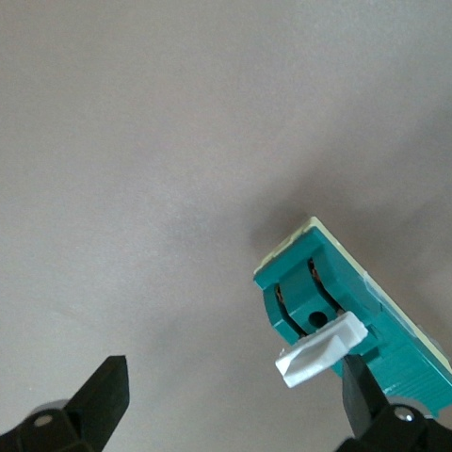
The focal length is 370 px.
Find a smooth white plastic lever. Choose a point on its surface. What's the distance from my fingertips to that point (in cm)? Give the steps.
Where the fingertips would meet: pixel (235, 360), depth ~ 16.4 cm
Smooth white plastic lever: pixel (320, 348), depth ~ 15.5 cm
Ahead = object depth - fingertip depth = 15.5 - 16.4 = -0.9 cm
Right of the fingertips ~ 3.7 cm
Down from the fingertips ~ -0.8 cm
Total distance = sqrt(ahead**2 + right**2 + down**2) = sqrt((-0.9)**2 + 3.7**2 + (-0.8)**2) = 3.9 cm
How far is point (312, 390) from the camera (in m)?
0.236
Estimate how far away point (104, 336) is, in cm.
25.2
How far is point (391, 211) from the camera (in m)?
0.193
